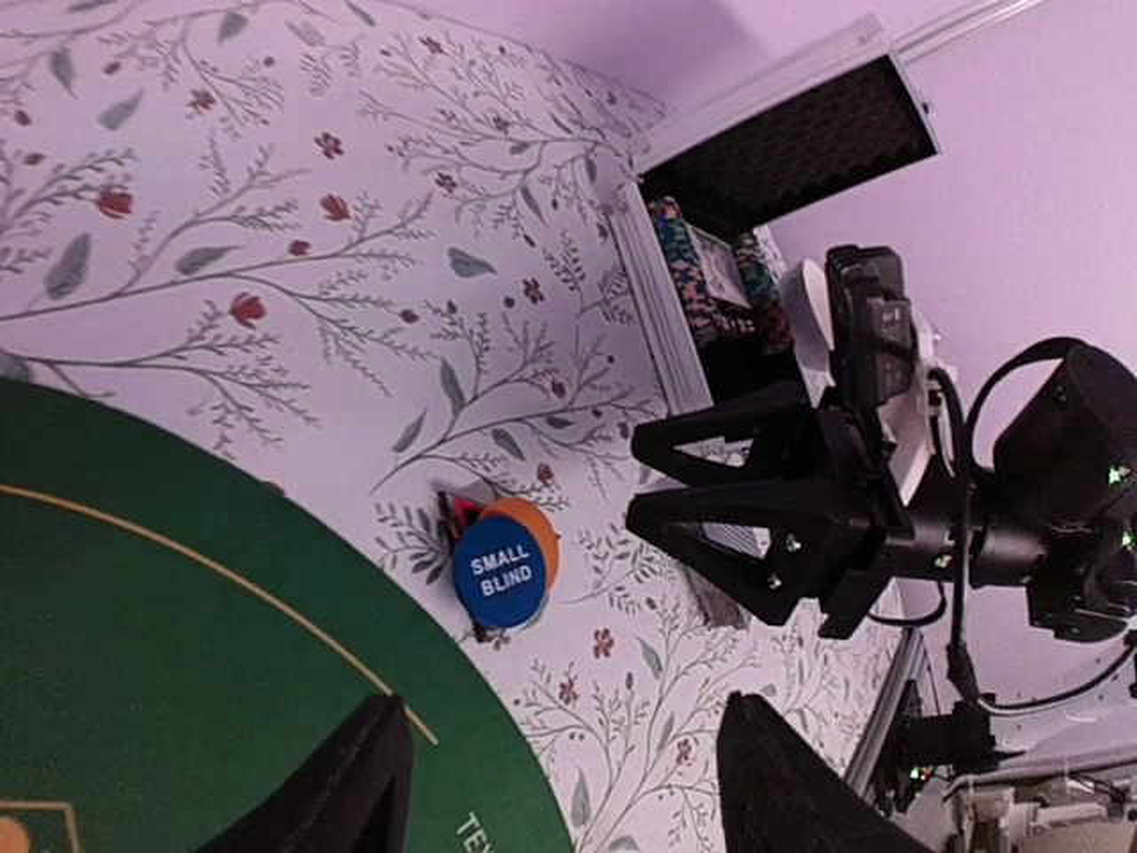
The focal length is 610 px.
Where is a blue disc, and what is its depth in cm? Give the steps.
Position in the image: (500, 564)
Edge pixels: (500, 518), (500, 628)
Size in pixels = 628 − 518 = 110 px
Actual size ≈ 4.7 cm
Depth = focal length × actual size ÷ size in pixels = 610 × 4.7 ÷ 110 = 26.1 cm
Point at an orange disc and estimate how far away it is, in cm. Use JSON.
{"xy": [526, 514], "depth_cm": 27.1}
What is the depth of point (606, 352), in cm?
38.1
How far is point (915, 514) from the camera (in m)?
0.207
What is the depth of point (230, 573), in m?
0.183
